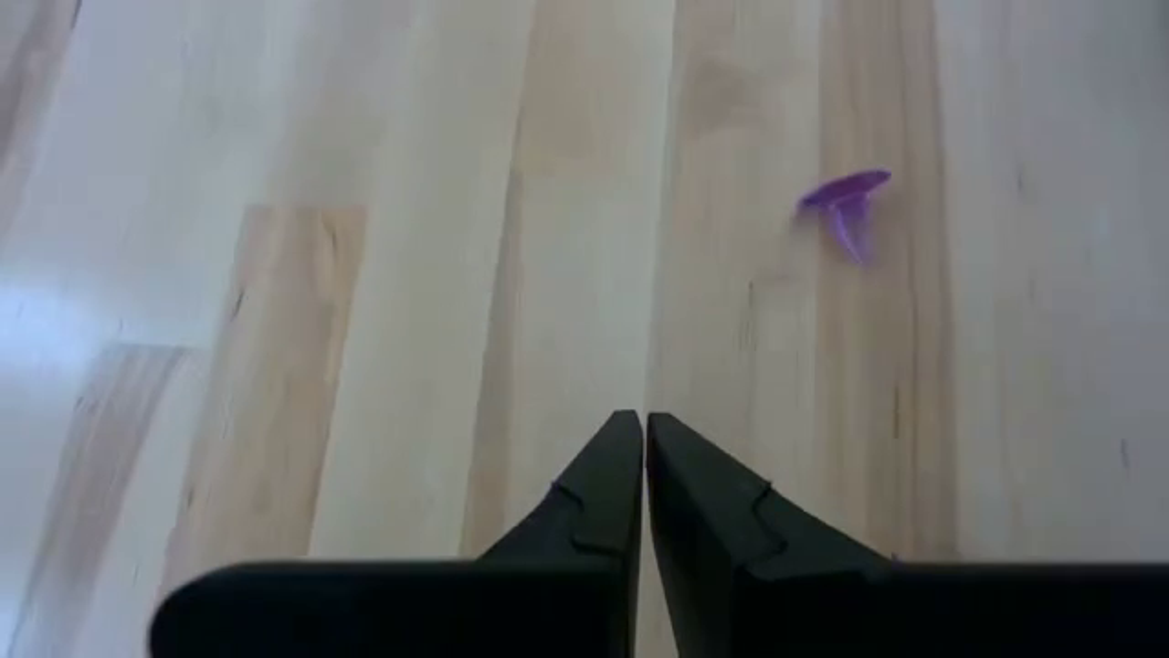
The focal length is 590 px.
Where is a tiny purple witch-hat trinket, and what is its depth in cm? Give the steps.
Location: (837, 200)
Opposite edges: (802, 197), (867, 215)
Apparent size = √((867 − 802)² + (215 − 197)²) = 67 px
Actual size ≈ 1.8 cm
Depth = focal length × actual size ÷ apparent size = 590 × 1.8 ÷ 67 = 15.9 cm
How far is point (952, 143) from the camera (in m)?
0.162
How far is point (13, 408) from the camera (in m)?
0.186
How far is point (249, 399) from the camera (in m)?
0.175
